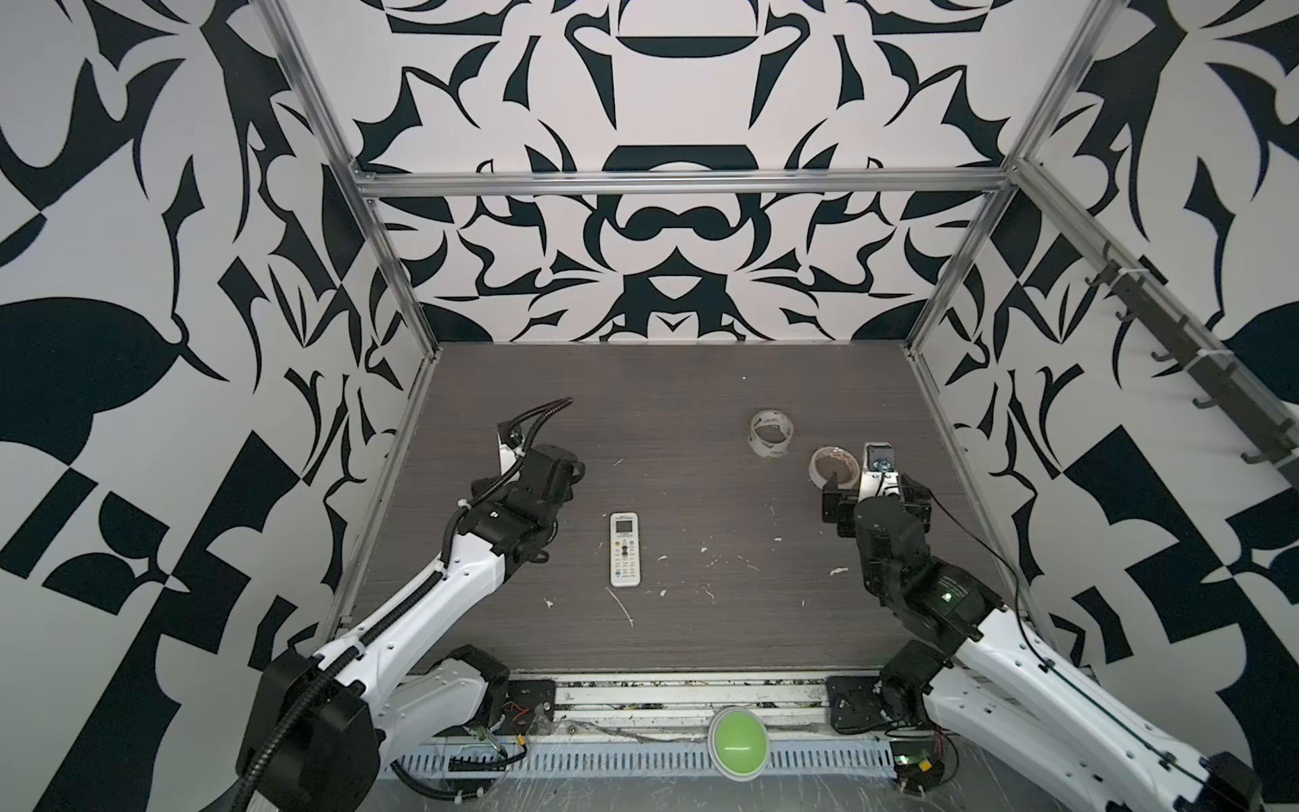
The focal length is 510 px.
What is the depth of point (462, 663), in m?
0.652
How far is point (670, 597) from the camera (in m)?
0.863
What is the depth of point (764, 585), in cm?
87.4
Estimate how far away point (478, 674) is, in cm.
63.9
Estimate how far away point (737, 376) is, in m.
1.173
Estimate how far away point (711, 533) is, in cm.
93.3
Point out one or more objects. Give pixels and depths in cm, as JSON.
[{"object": "large clear printed tape roll", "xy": [763, 448], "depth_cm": 100.8}]
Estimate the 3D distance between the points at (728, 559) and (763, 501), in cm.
13.6
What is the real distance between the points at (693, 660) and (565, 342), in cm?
76.6
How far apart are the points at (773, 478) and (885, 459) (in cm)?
38.0
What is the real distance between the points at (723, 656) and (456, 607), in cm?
46.8
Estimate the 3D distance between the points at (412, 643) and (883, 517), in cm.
49.1
